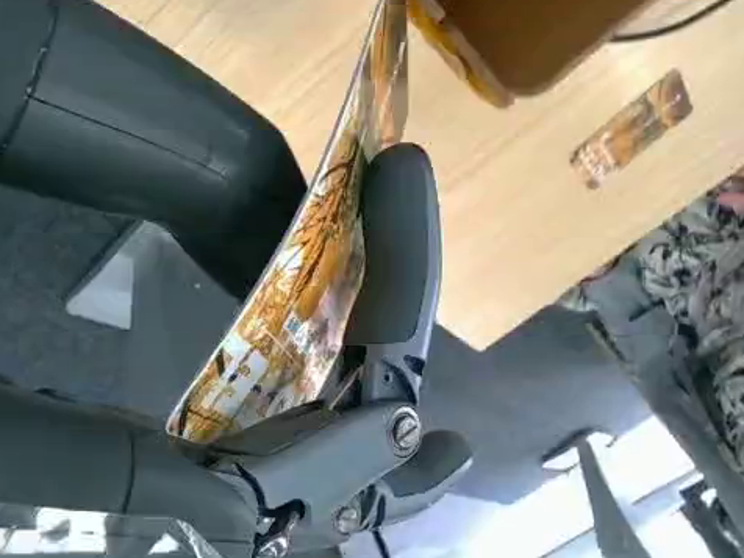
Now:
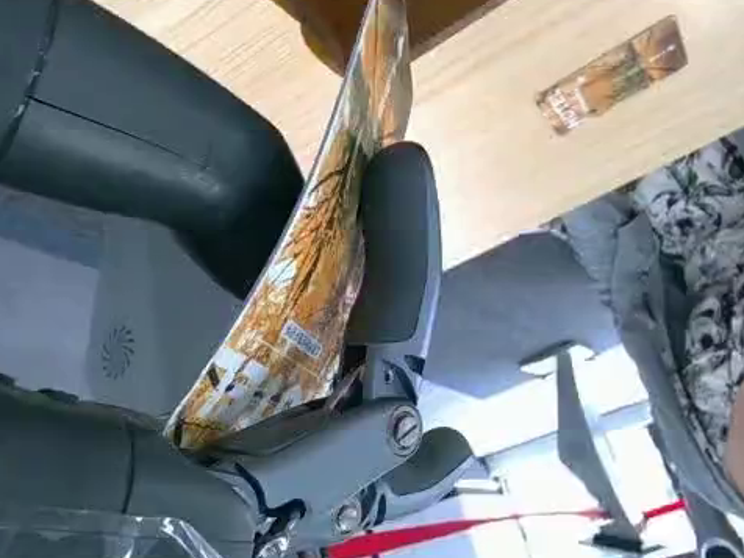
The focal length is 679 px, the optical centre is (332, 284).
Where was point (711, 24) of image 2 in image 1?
[712, 72]
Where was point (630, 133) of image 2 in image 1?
[651, 181]
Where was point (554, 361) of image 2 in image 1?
[575, 453]
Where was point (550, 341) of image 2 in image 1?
[568, 432]
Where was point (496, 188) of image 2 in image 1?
[539, 248]
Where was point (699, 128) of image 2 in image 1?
[709, 169]
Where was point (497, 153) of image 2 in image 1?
[539, 214]
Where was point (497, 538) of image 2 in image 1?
out of view
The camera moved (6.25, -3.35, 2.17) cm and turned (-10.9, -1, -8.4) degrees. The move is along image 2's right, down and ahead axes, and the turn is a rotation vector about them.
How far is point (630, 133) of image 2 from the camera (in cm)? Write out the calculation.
Same point in image 1: (651, 181)
Lens distortion: small
With the camera's turn undone = (651, 181) rotated by (10.9, 1, 8.4) degrees = (701, 95)
Parallax in x = 701 - 630 = 71 px
Pixels from centre = 701 - 332 = 369 px
Depth = (focal length * move right - pixels from centre * move ahead) / parallax = (679 * 6.25 - 369 * 2.17) / 71 = (4243.75 - 800.73) / 71 = 3443.02 / 71 = 48.5 cm
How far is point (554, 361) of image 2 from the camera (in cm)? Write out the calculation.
Same point in image 1: (575, 453)
Lens distortion: small
With the camera's turn undone = (575, 453) rotated by (10.9, 1, 8.4) degrees = (563, 355)
Parallax in x = 563 - 554 = 9 px, too small to triangulate
Depth by eye ~ 391.3 cm
